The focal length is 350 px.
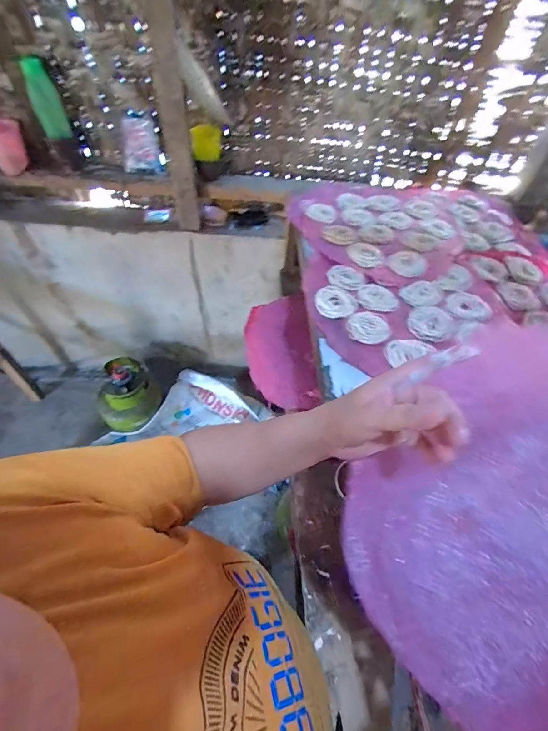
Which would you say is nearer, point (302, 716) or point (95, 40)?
point (302, 716)

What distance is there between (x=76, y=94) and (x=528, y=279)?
3.799ft

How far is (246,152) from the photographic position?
1035mm

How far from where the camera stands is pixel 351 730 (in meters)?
0.46

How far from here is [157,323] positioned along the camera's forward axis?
1.40m

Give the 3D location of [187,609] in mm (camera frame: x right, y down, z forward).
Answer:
(-59, 165, 235)

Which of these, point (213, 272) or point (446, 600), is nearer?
point (446, 600)

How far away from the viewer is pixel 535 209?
3.449 ft

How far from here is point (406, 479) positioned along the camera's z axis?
1.182ft

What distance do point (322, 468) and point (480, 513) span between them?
1.139 ft

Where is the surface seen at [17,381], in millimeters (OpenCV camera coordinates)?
(-1040, 63, 1407)

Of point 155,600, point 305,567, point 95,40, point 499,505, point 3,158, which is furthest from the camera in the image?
point 3,158

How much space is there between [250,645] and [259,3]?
1.16m

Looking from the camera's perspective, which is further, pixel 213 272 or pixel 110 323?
pixel 110 323

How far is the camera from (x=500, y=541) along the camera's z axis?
1.026ft

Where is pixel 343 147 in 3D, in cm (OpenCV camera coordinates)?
(20.6, -64.2, 102.7)

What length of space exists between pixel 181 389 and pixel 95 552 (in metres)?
1.35

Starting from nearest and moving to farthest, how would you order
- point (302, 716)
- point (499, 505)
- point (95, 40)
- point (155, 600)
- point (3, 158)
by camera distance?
1. point (155, 600)
2. point (302, 716)
3. point (499, 505)
4. point (95, 40)
5. point (3, 158)

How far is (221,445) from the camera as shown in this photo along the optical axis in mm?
367

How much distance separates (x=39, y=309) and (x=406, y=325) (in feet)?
4.40

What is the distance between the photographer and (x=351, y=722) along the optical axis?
0.47 m

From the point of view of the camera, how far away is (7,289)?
1.24m

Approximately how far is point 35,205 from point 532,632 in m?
1.39
